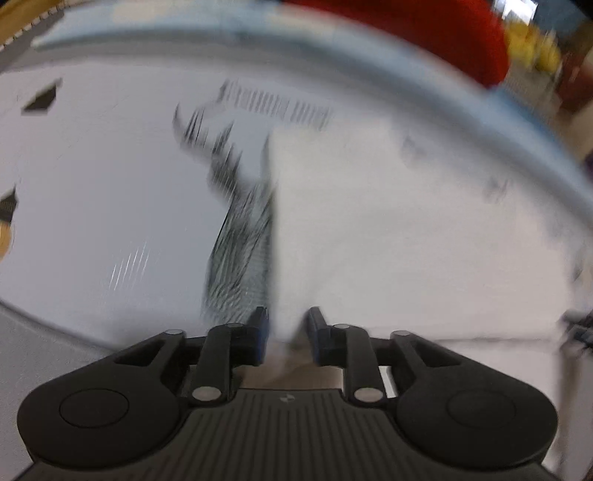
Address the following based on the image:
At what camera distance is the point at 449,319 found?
19.9 cm

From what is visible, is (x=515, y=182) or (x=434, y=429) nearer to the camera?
(x=434, y=429)

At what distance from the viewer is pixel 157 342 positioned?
0.276 feet

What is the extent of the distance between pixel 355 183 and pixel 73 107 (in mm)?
301

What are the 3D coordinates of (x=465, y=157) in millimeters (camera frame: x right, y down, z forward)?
(246, -127, 316)

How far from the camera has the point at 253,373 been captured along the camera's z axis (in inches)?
5.78

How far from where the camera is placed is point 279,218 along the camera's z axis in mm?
198

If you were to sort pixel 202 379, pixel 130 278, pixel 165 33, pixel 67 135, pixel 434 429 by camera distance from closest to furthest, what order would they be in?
pixel 434 429 → pixel 202 379 → pixel 130 278 → pixel 67 135 → pixel 165 33

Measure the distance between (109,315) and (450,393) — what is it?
0.575 feet

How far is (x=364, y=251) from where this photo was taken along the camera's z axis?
20.4cm

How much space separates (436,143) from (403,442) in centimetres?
35.6

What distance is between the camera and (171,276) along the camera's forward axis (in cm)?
16.2

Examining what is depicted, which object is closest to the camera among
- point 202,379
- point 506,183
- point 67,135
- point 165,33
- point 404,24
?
point 202,379

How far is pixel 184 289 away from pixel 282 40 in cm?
37.0

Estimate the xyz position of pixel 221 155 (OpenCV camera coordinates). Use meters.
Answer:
(-0.054, -0.074, 0.208)

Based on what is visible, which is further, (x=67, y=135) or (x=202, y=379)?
(x=67, y=135)

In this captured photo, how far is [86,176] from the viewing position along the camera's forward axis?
0.563 ft

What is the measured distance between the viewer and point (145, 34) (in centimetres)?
27.5

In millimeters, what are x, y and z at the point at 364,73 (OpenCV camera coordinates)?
(111, -257, 338)

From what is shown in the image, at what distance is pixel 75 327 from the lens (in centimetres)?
13.0

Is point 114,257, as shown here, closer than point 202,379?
No

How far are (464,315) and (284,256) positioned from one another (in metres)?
0.170

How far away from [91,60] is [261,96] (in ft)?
0.839
